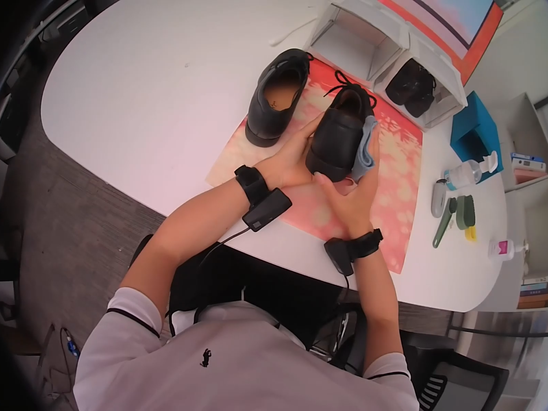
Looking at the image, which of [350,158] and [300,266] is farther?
[300,266]

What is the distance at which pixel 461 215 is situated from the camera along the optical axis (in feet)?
1.476

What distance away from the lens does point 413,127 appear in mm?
487

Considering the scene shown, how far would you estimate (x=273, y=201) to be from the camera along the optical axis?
0.302 metres

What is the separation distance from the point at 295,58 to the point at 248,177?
0.774 feet

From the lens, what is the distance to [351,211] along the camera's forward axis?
0.307 metres

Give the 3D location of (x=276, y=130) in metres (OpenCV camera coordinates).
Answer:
(0.003, -0.128, 0.341)

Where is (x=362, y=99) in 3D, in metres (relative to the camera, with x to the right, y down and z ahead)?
(0.141, -0.177, 0.293)

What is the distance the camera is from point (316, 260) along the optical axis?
1.163 ft

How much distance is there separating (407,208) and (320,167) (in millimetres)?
285

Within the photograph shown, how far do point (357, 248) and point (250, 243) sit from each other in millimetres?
180

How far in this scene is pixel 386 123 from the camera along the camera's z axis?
1.528ft

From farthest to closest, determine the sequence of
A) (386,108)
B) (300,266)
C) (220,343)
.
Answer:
(386,108)
(300,266)
(220,343)

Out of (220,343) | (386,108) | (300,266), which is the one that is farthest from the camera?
(386,108)

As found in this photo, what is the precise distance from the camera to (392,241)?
39.8cm

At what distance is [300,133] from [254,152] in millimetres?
99

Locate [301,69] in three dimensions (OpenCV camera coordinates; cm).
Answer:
(4.1, -24.2, 31.6)

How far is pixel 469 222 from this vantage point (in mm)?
427

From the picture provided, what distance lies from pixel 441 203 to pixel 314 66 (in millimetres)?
498

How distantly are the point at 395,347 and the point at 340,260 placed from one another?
205mm

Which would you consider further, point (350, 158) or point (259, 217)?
point (259, 217)

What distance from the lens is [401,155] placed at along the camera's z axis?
447mm
